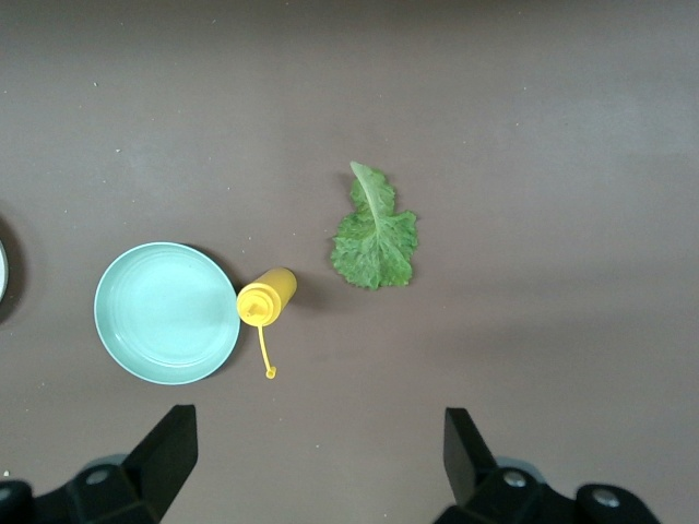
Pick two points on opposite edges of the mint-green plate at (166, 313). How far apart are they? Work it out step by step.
Actual span ≈ 19.6 cm
Opposite edges: (167, 242), (167, 383)
Span in the image = 383 − 242 = 141 px
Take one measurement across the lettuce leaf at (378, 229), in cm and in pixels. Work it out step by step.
Actual span ≈ 14.1 cm
Opposite edges: (365, 288), (389, 185)
Span in the image = √((389 − 365)² + (288 − 185)²) = 106 px
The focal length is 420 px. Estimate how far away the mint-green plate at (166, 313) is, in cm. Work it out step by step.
Distance from the camera = focal length × actual span / span in the image = 420 × 19.6 / 141 = 58.4 cm
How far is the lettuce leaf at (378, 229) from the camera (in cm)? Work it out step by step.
Distance from the camera = focal length × actual span / span in the image = 420 × 14.1 / 106 = 55.9 cm
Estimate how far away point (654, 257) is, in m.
0.576
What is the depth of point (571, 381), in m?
0.602
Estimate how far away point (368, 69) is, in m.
0.546
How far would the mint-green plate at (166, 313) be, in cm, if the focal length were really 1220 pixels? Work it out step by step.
Distance from the camera = focal length × actual span / span in the image = 1220 × 19.6 / 141 = 169.6 cm
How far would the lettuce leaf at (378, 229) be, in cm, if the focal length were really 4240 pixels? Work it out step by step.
Distance from the camera = focal length × actual span / span in the image = 4240 × 14.1 / 106 = 564.0 cm
